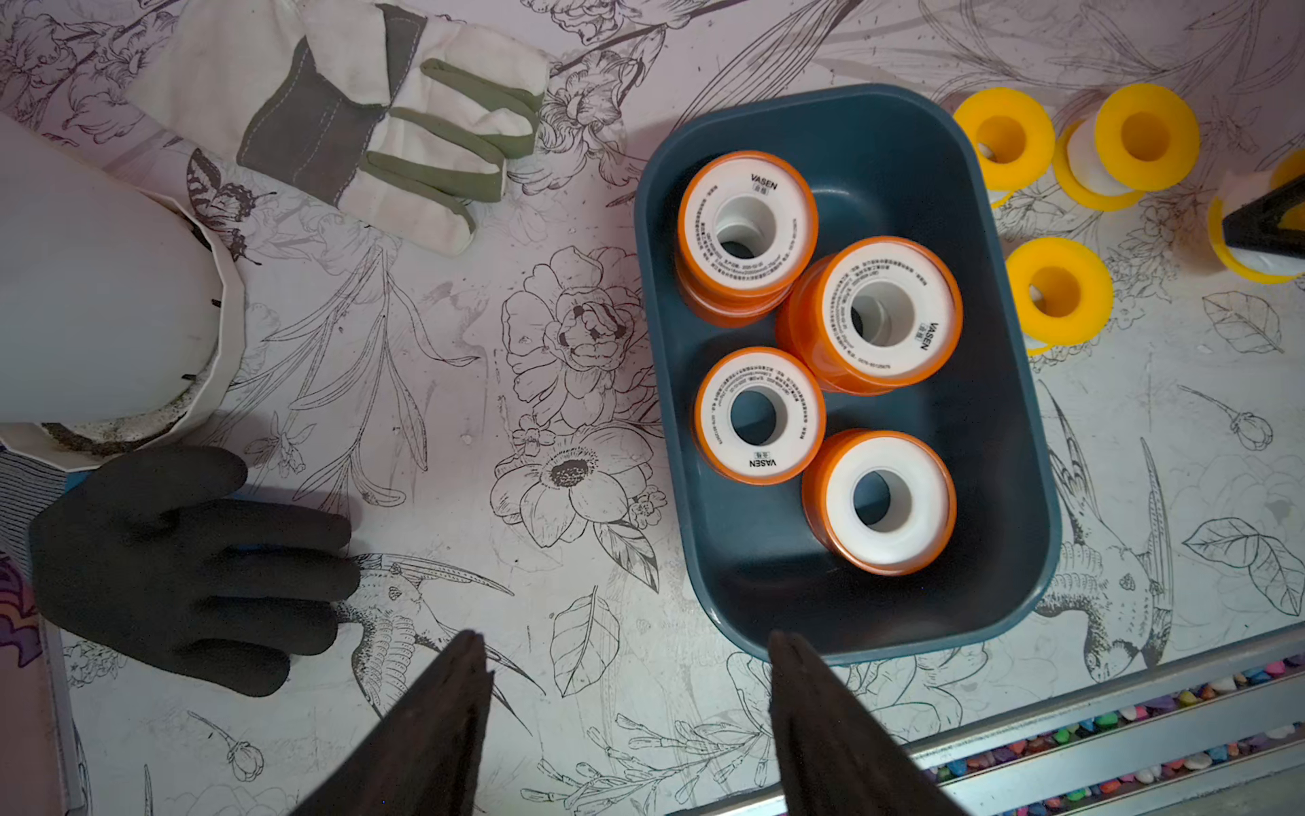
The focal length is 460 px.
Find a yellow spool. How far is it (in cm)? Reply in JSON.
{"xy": [1053, 267], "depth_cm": 25.5}
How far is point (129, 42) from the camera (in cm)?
32.3
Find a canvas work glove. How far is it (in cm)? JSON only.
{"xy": [378, 103], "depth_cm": 29.8}
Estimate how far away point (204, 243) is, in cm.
29.5
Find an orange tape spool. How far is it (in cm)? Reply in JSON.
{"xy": [872, 313], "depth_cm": 25.3}
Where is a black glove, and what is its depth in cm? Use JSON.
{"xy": [147, 582], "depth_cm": 25.0}
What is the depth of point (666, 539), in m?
0.27
